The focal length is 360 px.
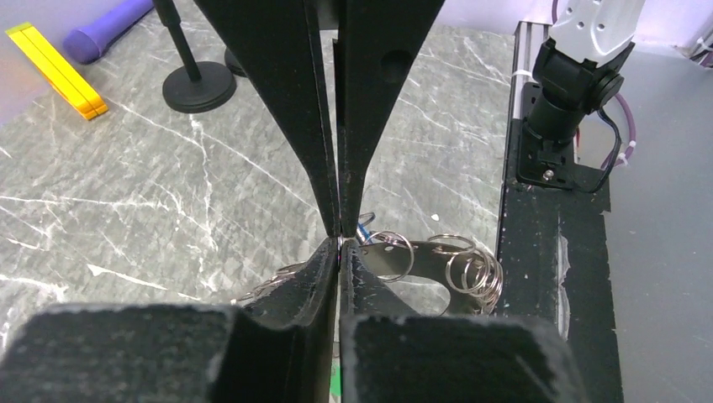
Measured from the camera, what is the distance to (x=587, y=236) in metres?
0.412

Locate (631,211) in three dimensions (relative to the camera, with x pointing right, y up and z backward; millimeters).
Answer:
(332, -9, -433)

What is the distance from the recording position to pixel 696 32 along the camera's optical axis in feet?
1.977

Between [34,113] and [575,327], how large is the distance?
76.7 cm

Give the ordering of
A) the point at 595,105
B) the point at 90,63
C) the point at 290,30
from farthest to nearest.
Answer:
the point at 90,63 → the point at 595,105 → the point at 290,30

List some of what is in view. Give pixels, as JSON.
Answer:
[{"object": "keyring", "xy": [415, 261]}]

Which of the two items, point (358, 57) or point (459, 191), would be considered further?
point (459, 191)

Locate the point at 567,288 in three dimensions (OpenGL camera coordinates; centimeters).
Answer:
(22.2, -8.9, -37.7)

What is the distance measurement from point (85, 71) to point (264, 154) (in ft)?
1.232

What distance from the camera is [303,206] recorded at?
443 mm

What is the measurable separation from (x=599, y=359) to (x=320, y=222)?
312mm

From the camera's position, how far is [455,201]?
1.464ft

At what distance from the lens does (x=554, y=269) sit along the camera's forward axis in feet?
1.281

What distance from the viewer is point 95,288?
38.5 cm

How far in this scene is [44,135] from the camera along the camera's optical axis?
1.686 feet

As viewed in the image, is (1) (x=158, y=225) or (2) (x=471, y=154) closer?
(1) (x=158, y=225)

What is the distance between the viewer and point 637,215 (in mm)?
429

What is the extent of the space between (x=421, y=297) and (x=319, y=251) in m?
0.277
